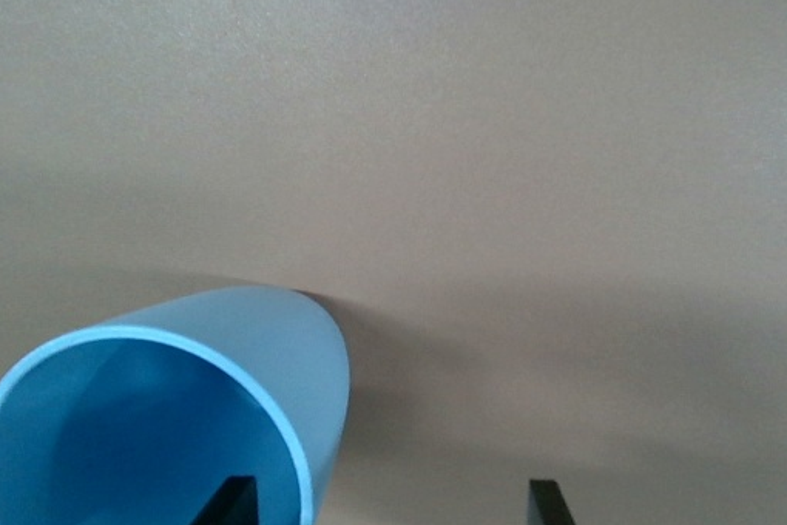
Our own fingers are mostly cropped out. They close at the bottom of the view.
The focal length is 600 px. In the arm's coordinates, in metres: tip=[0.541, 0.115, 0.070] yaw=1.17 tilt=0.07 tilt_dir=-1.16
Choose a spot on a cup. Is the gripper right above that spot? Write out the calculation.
Cup: pixel (156, 425)
Where the gripper would land: (415, 407)
Error right in the picture ≈ -0.080 m
Error up in the picture ≈ 0.010 m (as if seen from straight overhead; perspective puts the point's pixel below the landing spot)
Picture right, in the arm's axes = (cos(yaw), sin(yaw)) = (cos(1.17), sin(1.17)) = (0.390, 0.921)
Picture up, in the arm's axes = (-sin(yaw), cos(yaw)) = (-0.921, 0.390)
Move = error right · picture right + error up · picture up = -0.080 · (0.390, 0.921) + 0.010 · (-0.921, 0.390) = (-0.040, -0.070) m
Target = tip + move = (0.541, 0.115) + (-0.040, -0.070) = (0.501, 0.045) m
Length of the move = √((-0.040)² + (-0.070)²) = 0.081 m
Lined up (within 0.02 m)? 0.081 ≥ 0.02, so no
